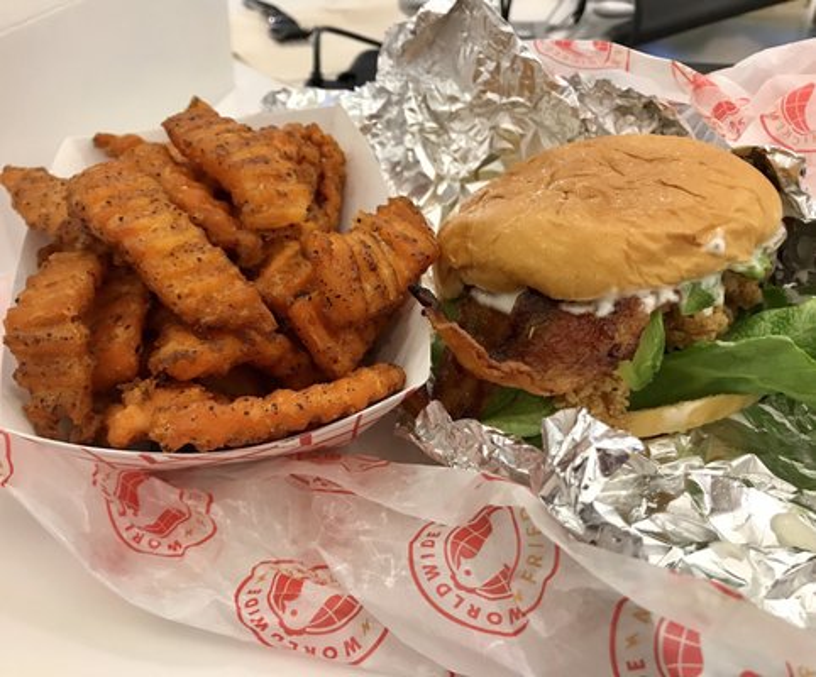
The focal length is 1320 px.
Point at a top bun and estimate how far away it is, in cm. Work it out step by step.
Position in the image: (610, 220)
Edge pixels: (441, 244), (776, 193)
Size in pixels = √((776 - 441)² + (244 - 193)²) = 339 px
Real size ≈ 10.7 cm
Distance = focal length · real size / size in pixels = 1320 · 10.7 / 339 = 41.7 cm
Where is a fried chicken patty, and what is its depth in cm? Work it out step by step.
Position in the image: (562, 347)
Edge pixels: (437, 368), (759, 300)
Size in pixels = √((759 - 437)² + (368 - 300)²) = 329 px
Real size ≈ 10.3 cm
Distance = focal length · real size / size in pixels = 1320 · 10.3 / 329 = 41.3 cm
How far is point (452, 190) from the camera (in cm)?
54.1
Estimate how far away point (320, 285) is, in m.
0.393
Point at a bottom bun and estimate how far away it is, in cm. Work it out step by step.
Position in the image: (684, 415)
Edge pixels: (622, 427), (759, 398)
Size in pixels = √((759 - 622)² + (427 - 398)²) = 140 px
Real size ≈ 4.5 cm
Distance = focal length · real size / size in pixels = 1320 · 4.5 / 140 = 42.4 cm
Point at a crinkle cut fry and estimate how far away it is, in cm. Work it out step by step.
Position in the image: (242, 415)
Edge pixels: (107, 429), (402, 385)
Size in pixels = √((402 - 107)² + (429 - 385)²) = 298 px
Real size ≈ 8.4 cm
Distance = focal length · real size / size in pixels = 1320 · 8.4 / 298 = 37.2 cm
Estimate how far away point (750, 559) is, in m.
0.355
